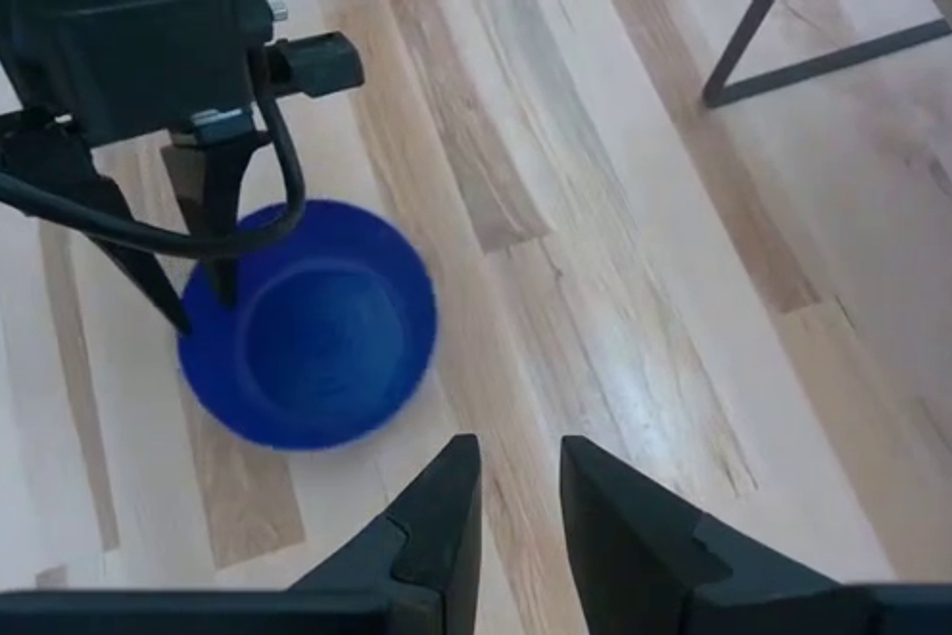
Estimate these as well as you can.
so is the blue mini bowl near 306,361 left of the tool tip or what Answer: yes
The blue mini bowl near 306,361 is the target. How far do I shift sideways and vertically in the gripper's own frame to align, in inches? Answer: left by 3.6 in, down by 2.6 in
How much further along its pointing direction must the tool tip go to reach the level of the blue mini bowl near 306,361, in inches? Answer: about 8.2 in
